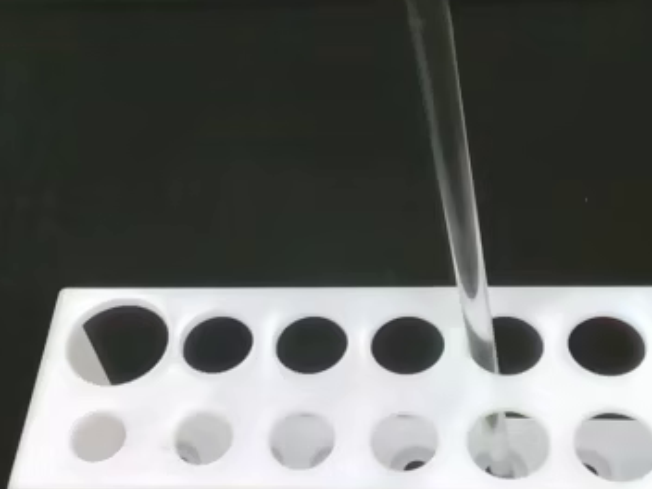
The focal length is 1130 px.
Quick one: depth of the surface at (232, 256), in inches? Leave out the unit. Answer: 18.6
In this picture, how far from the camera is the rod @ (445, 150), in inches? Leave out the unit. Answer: 9.9
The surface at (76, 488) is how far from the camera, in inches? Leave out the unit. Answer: 12.2
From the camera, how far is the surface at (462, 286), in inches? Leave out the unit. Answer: 11.6
